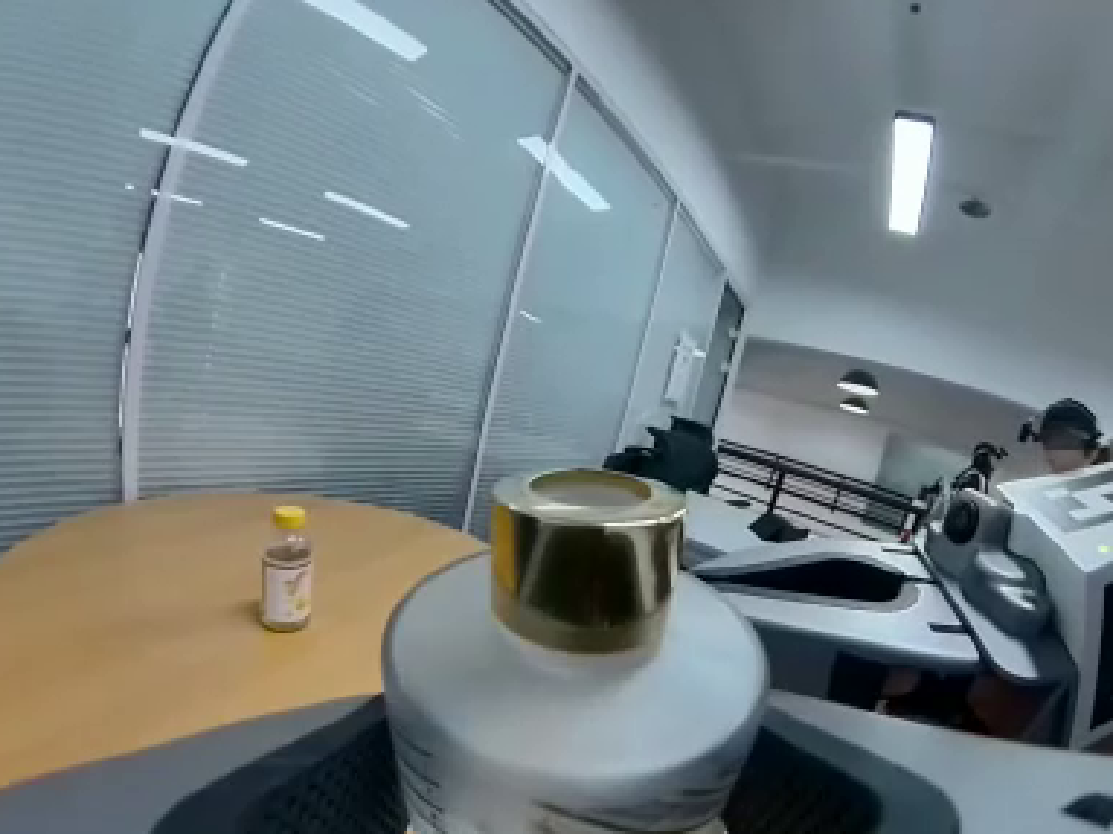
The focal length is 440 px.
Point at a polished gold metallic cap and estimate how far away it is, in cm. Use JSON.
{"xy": [582, 547], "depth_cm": 5.3}
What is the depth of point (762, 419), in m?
5.06
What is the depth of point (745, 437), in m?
5.14
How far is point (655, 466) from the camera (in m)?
1.22
